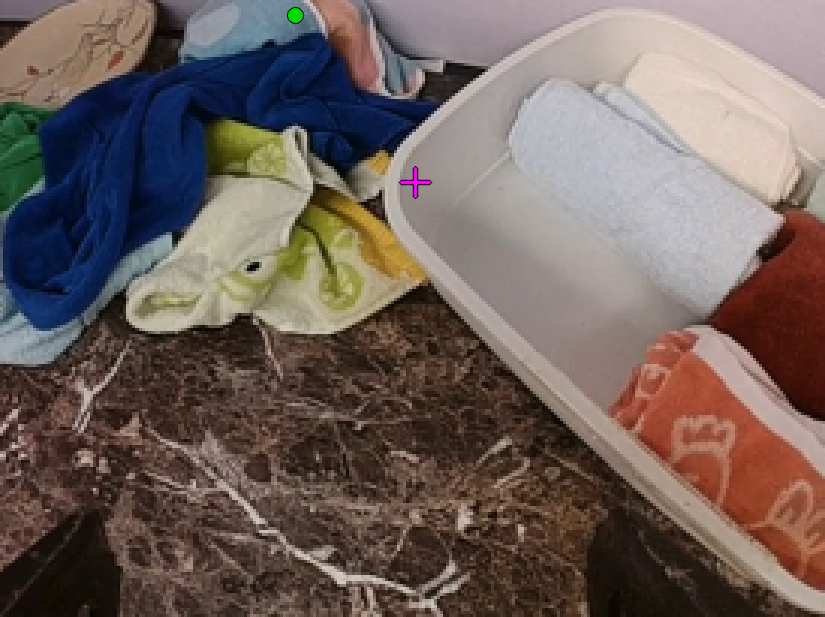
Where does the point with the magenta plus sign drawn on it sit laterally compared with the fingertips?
Right by 3.4 cm
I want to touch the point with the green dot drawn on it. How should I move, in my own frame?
Left by 4.2 cm, up by 3.7 cm, forward by 39.5 cm
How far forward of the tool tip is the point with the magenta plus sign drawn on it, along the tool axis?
26.4 cm
